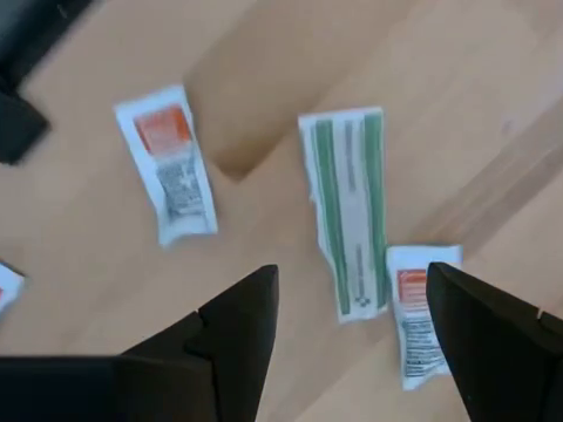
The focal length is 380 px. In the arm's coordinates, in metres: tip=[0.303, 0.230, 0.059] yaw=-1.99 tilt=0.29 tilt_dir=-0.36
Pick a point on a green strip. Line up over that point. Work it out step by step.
Green strip: pixel (347, 210)
Spot straight below the gripper: (341, 247)
Error right in the picture ≈ 0.003 m
Error up in the picture ≈ 0.016 m
Picture right, in the arm's axes = (cos(yaw), sin(yaw)) = (cos(-1.99), sin(-1.99)) = (-0.407, -0.913)
Picture up, in the arm's axes = (-sin(yaw), cos(yaw)) = (0.913, -0.407)
Move = error right · picture right + error up · picture up = 0.003 · (-0.407, -0.913) + 0.016 · (0.913, -0.407) = (0.013, -0.009) m
Target = tip + move = (0.303, 0.230) + (0.013, -0.009) = (0.316, 0.221) m
Length of the move = √(0.013² + (-0.009)²) = 0.016 m
Already lined up (within 0.02 m)? 0.016 < 0.02, so yes
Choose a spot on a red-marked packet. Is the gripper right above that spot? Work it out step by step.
Red-marked packet: pixel (418, 307)
Spot straight below the gripper: (341, 247)
Error right in the picture ≈ 0.034 m
Error up in the picture ≈ -0.027 m
Picture right, in the arm's axes = (cos(yaw), sin(yaw)) = (cos(-1.99), sin(-1.99)) = (-0.407, -0.913)
Picture up, in the arm's axes = (-sin(yaw), cos(yaw)) = (0.913, -0.407)
Move = error right · picture right + error up · picture up = 0.034 · (-0.407, -0.913) + (-0.027) · (0.913, -0.407) = (-0.038, -0.020) m
Target = tip + move = (0.303, 0.230) + (-0.038, -0.020) = (0.265, 0.210) m
Length of the move = √((-0.038)² + (-0.020)²) = 0.043 m
Lined up (within 0.02 m)? 0.043 ≥ 0.02, so no
